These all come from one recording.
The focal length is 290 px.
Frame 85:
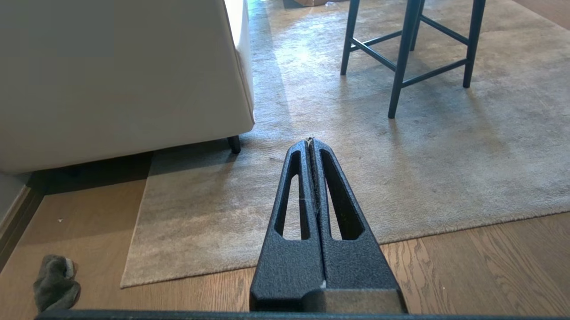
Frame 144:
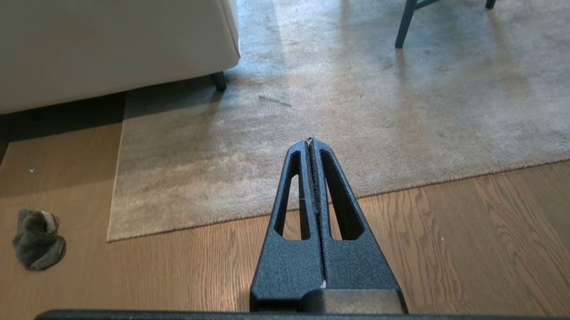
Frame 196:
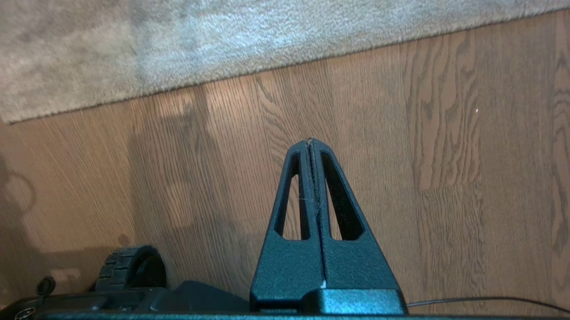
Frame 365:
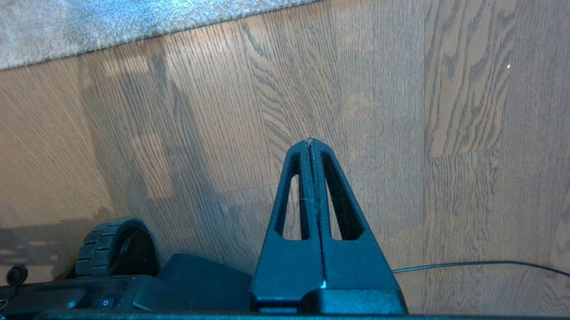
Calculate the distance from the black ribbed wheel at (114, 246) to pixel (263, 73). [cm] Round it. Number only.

36

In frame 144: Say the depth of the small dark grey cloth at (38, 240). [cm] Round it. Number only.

74

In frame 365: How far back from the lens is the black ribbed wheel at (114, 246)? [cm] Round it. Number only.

45

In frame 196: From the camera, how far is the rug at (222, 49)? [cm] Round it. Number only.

49

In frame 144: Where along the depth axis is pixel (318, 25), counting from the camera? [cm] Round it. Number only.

106

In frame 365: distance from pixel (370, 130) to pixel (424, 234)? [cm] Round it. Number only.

24

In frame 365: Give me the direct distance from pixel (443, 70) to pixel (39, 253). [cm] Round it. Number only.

83

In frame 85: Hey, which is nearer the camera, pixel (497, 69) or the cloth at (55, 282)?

cloth at (55, 282)

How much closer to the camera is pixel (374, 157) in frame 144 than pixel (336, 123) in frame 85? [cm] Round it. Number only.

34

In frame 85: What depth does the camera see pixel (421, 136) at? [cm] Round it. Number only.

104

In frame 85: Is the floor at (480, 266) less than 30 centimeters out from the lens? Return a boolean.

False

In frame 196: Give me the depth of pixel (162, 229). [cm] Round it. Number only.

58

